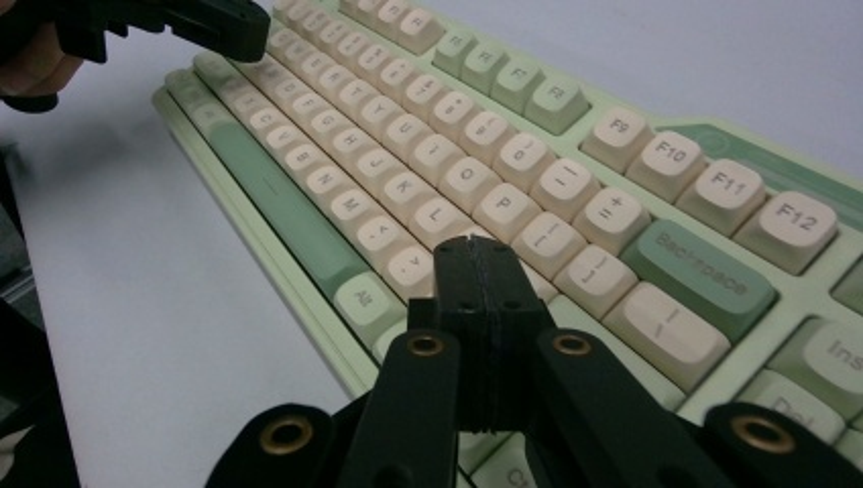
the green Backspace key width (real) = 1.7 centimeters
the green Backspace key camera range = 11.9 centimeters
